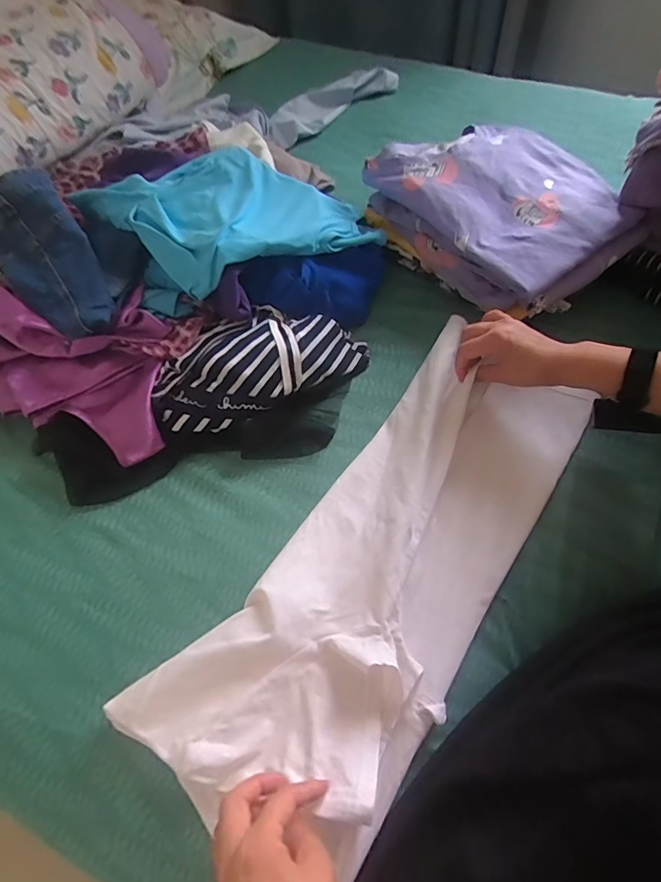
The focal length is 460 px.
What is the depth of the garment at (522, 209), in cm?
66.0
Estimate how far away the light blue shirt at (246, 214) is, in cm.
63.3
